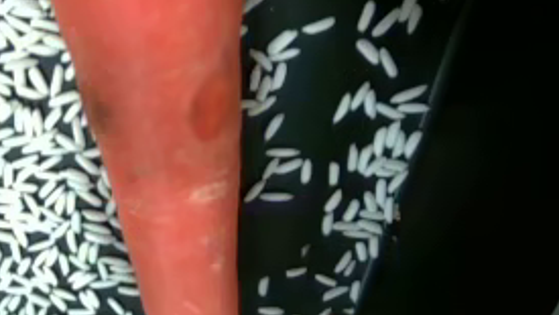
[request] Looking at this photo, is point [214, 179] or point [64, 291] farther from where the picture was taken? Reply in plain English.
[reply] Comparing point [64, 291] and point [214, 179], the more distant object is point [64, 291].
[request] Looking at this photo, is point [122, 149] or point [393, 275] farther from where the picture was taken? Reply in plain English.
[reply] Comparing point [393, 275] and point [122, 149], the more distant object is point [393, 275].
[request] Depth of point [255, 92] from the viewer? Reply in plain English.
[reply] From the viewpoint of this photo, point [255, 92] is 13.2 cm away.
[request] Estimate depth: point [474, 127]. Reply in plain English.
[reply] As far as I can tell, point [474, 127] is 13.3 cm from the camera.
